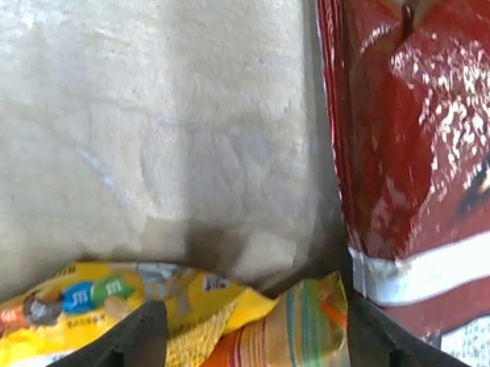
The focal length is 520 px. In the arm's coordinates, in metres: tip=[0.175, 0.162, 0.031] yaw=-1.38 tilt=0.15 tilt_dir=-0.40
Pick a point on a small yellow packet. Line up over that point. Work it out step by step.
Small yellow packet: pixel (30, 332)
Spot straight below the gripper: (250, 248)
Gap right in the picture: about -0.068 m
Gap up in the picture: about -0.008 m
Picture right, in the arm's axes = (cos(yaw), sin(yaw)) = (cos(-1.38), sin(-1.38)) = (0.190, -0.982)
Picture up, in the arm's axes = (-sin(yaw), cos(yaw)) = (0.982, 0.190)
Move = gap right * picture right + gap up * picture up = -0.068 * (0.190, -0.982) + (-0.008) * (0.982, 0.190) = (-0.021, 0.065) m
Target = tip + move = (0.175, 0.162) + (-0.021, 0.065) = (0.154, 0.227) m
Length of the move = sqrt((-0.021)^2 + 0.065^2) = 0.068 m
Lined up to begin with (within 0.02 m)? 0.068 >= 0.02, so no
